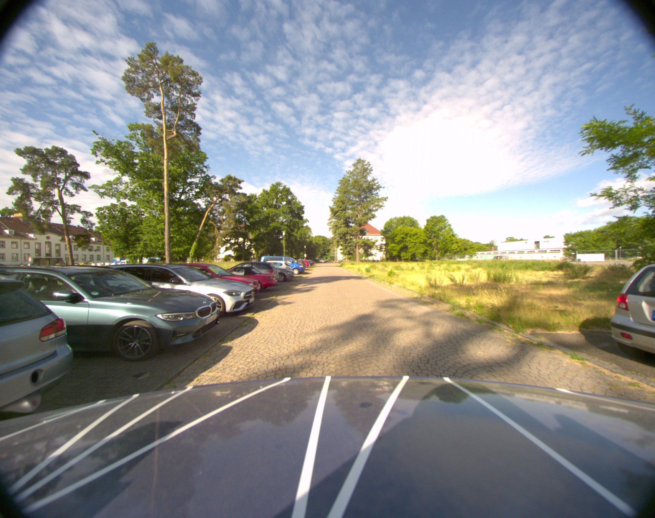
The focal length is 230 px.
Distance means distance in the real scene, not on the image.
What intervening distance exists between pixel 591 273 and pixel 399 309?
13213mm

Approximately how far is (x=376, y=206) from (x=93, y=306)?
6052 centimetres

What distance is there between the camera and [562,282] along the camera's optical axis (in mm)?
12457

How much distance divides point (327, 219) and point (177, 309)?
2636 inches

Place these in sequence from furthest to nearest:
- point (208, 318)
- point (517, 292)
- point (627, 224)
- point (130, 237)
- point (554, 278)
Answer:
point (130, 237) → point (554, 278) → point (517, 292) → point (627, 224) → point (208, 318)

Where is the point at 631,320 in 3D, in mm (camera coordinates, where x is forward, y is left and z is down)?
(3026, -3983, 777)

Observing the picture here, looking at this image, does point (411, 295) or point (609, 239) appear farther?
point (411, 295)

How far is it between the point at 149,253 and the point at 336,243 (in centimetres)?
5067

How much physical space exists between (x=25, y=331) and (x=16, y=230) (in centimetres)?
11893

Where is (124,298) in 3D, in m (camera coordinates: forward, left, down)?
(4.41, 3.91, 0.70)

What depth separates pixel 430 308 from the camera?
7.91 meters

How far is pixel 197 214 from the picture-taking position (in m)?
46.5

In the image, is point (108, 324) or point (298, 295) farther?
point (298, 295)

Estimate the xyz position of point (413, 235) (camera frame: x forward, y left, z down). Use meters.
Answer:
(66.04, -24.23, -7.54)

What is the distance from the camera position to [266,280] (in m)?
11.0

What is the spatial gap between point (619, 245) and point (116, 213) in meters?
83.8

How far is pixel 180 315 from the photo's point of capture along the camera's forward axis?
3.99m

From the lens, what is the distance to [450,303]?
7666 mm

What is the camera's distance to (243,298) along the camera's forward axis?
662cm

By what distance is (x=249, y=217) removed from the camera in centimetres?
6032

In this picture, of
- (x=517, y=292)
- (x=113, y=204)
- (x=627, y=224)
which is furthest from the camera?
(x=113, y=204)

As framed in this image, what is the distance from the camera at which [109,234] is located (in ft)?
184

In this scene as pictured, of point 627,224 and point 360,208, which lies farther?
point 360,208
